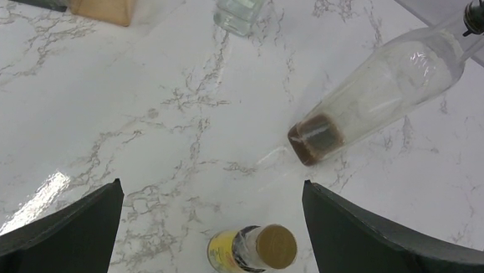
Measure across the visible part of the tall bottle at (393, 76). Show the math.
Physical size ~ 5.3 cm
Edges: (377, 50), (412, 108)
Size in the image = sqrt((412 - 377)**2 + (108 - 50)**2) = 68 px
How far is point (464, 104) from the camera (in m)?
0.493
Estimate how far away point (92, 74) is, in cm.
39.2
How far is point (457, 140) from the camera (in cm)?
46.8
